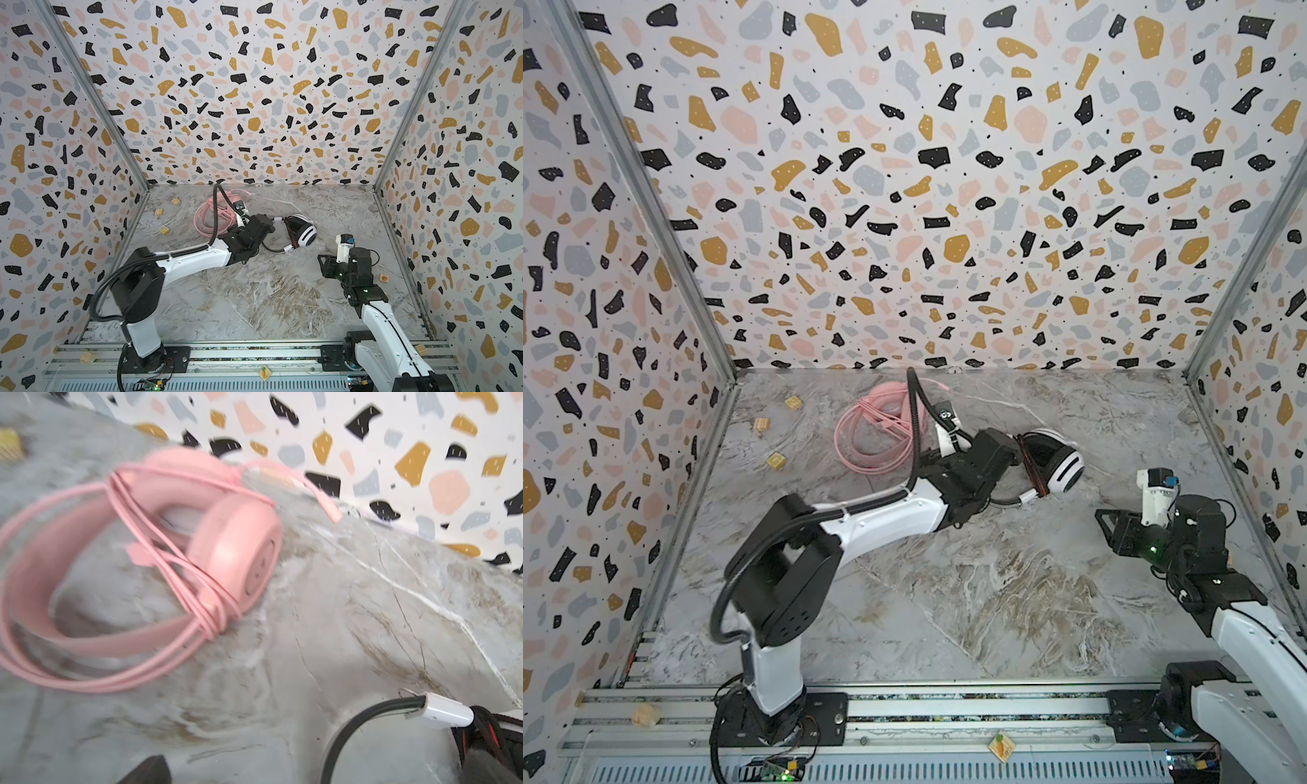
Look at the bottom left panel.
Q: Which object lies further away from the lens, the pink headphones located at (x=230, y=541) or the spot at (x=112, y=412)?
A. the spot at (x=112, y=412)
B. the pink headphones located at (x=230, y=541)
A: A
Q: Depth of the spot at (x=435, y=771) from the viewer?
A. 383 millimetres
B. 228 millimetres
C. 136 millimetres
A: B
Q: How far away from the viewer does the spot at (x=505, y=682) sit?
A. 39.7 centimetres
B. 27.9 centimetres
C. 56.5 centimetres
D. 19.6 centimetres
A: B
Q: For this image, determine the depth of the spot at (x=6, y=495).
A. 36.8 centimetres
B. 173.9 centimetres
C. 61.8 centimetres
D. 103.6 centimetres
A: A
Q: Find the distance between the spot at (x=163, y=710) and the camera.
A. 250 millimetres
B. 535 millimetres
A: A
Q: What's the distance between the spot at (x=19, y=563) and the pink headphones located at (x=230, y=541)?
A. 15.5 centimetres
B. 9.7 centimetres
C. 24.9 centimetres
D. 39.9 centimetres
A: A
